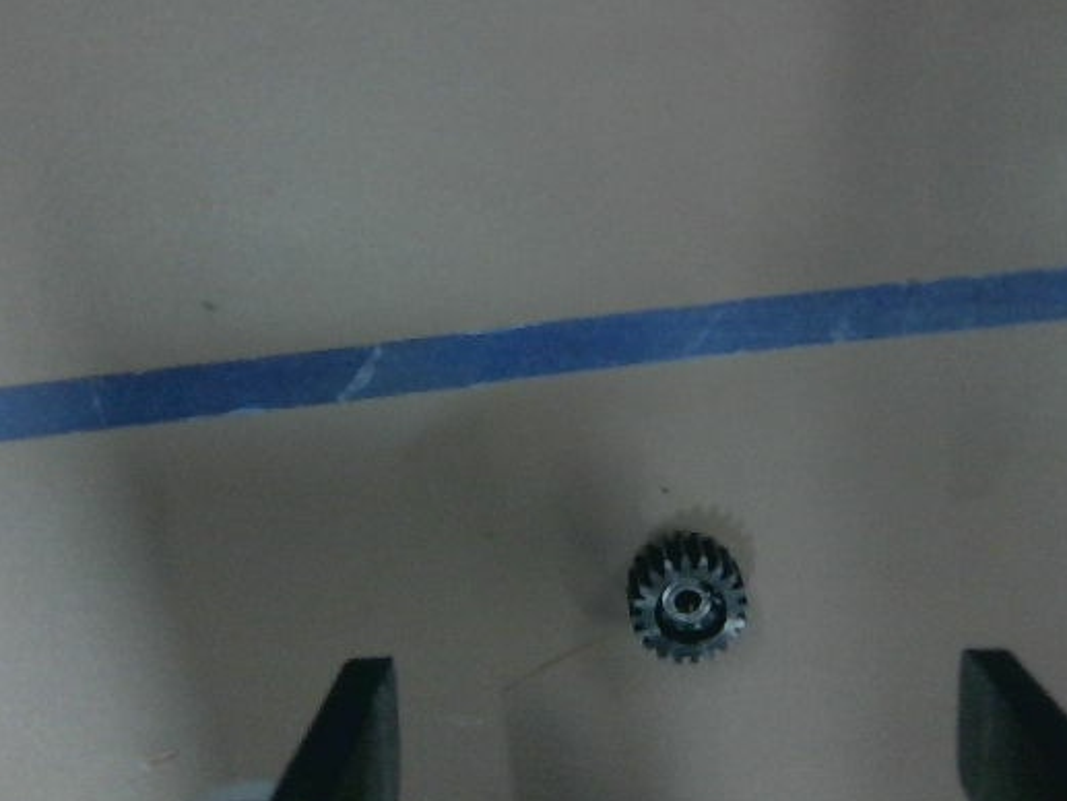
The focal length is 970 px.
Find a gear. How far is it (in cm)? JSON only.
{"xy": [686, 583], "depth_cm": 18.6}
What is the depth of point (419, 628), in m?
0.191
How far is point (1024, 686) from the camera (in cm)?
12.4
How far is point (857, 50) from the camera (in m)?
0.165
